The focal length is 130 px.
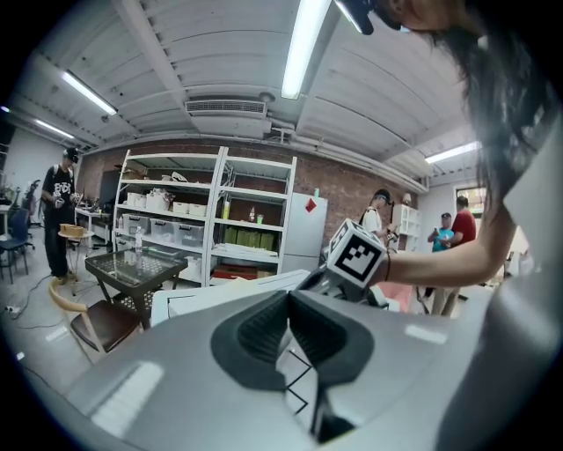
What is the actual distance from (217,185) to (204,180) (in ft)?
2.867

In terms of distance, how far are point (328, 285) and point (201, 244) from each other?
6.042ft

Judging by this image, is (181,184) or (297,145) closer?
(181,184)

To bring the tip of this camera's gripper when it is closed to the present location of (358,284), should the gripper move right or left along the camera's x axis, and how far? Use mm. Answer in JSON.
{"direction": "right", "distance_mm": 97}

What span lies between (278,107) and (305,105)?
554mm

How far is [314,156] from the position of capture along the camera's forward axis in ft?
7.992

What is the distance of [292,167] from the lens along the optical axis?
1.712m

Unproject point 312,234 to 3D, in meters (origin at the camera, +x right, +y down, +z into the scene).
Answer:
(0.404, 0.129, 1.814)

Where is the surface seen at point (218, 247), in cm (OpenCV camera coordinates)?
(-89.4, 31.0, 170.4)

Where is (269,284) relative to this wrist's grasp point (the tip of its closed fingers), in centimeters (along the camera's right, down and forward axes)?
(-7.4, 22.5, 47.8)

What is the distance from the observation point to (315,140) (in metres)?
1.980

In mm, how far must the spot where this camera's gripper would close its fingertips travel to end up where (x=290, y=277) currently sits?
656

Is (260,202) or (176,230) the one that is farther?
(260,202)

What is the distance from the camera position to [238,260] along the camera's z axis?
2121 mm

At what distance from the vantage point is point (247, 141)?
7.018 feet

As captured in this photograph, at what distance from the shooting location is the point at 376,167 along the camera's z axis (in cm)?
235.8

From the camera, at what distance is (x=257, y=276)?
181.0cm

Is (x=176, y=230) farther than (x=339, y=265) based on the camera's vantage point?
Yes

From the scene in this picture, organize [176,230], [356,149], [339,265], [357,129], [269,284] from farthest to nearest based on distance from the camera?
1. [356,149]
2. [357,129]
3. [176,230]
4. [269,284]
5. [339,265]

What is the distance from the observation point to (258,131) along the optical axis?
6.453 ft

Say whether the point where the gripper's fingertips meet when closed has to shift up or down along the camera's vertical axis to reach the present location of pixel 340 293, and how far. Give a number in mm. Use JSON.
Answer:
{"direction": "down", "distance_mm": 55}

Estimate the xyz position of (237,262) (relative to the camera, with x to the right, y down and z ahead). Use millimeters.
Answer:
(-778, 624, 2148)

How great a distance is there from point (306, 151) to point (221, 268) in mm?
2541

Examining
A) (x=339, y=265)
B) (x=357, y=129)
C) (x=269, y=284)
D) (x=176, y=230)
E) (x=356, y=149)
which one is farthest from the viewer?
(x=356, y=149)

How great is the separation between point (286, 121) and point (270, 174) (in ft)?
3.502

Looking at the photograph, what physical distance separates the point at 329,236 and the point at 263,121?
2.313 meters

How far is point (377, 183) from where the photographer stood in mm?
2659
